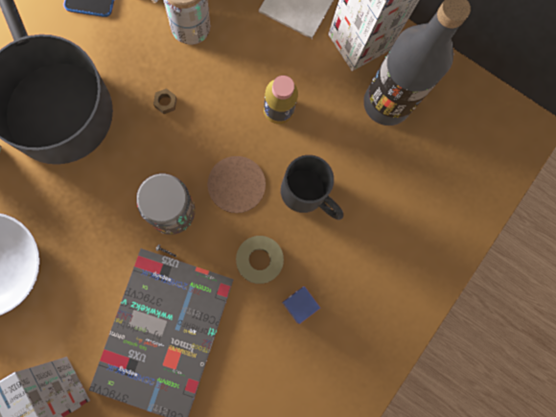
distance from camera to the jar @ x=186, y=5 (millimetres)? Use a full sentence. The depth of the jar @ x=186, y=5 is 803 millimeters.
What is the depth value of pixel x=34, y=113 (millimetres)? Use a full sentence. Measured from the camera, pixel x=34, y=113 is 888 millimeters away.
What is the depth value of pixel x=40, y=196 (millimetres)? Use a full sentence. Pixel x=40, y=196 has a depth from the camera of 873 millimeters.
